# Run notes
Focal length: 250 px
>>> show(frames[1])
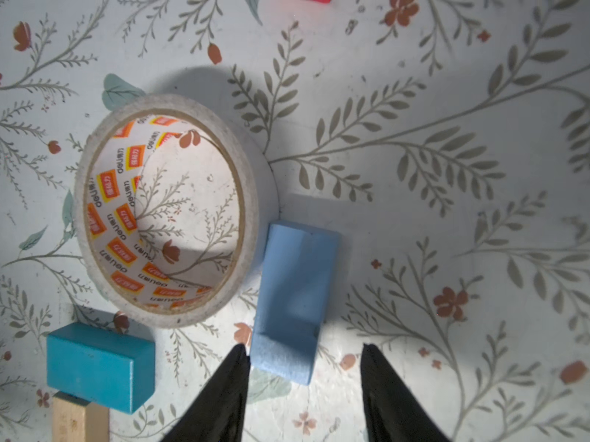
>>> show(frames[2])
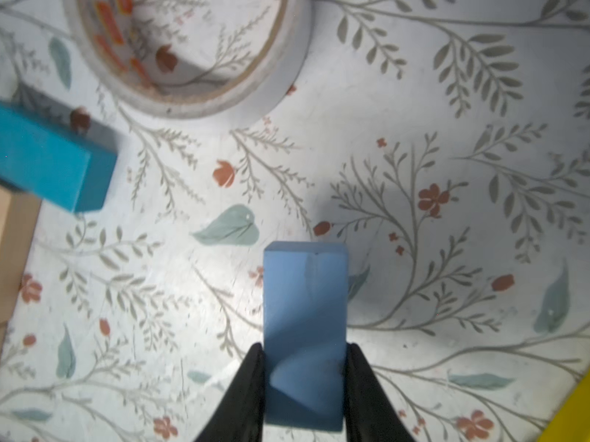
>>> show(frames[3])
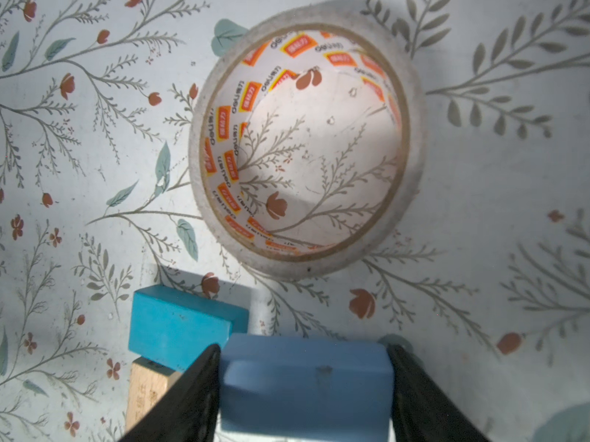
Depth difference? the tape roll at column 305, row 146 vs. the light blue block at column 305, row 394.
approximately 3.3 centimeters

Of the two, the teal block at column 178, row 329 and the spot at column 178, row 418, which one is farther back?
the teal block at column 178, row 329

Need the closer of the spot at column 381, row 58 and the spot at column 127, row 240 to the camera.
the spot at column 381, row 58

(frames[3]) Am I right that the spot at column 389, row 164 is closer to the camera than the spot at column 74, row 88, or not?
yep

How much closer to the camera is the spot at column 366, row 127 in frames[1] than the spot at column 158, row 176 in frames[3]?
4.3 centimeters

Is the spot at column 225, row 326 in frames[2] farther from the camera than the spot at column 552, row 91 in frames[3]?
yep

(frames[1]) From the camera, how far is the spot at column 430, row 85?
approximately 9.7 centimeters

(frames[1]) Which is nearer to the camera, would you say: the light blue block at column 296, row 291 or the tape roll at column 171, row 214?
the light blue block

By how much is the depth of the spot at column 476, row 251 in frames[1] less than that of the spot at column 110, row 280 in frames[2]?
4.2 centimeters

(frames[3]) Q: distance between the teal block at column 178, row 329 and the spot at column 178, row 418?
approximately 6.2 centimeters

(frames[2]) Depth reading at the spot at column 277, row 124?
approximately 11.5 centimeters

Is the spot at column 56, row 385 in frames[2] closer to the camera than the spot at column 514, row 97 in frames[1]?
nope

